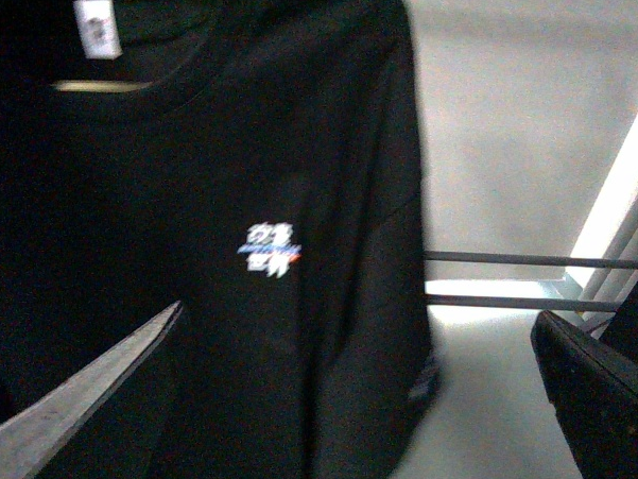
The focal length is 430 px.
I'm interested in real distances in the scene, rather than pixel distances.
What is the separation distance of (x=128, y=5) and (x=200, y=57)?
50 millimetres

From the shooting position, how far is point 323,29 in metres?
0.243

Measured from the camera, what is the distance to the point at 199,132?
0.257 meters

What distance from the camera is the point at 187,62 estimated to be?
23.4 centimetres

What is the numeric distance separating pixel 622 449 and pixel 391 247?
0.220m

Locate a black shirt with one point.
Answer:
(244, 172)

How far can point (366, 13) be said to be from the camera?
25.0 centimetres

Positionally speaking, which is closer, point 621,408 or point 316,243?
point 621,408

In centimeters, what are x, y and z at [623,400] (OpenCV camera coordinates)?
(5.3, 2.8, 7.4)

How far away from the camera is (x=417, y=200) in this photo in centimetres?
28.4

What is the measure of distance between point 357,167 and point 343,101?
0.043 m

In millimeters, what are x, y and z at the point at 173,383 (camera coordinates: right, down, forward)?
(-32, 31, 92)

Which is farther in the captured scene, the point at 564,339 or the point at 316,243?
the point at 316,243

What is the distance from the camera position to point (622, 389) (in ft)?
0.241

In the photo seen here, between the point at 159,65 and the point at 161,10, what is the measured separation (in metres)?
0.029

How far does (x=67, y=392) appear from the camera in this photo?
0.227 feet

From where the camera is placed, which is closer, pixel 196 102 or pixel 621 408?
pixel 621 408

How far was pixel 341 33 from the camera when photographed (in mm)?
247
